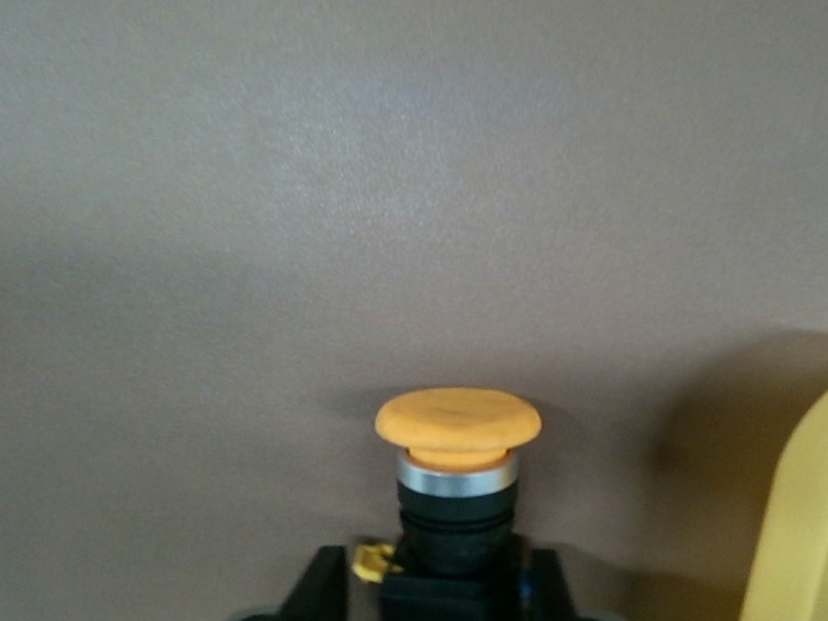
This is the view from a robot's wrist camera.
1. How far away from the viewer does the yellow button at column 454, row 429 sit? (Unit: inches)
5.2
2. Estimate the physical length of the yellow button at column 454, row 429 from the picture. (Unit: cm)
3.8
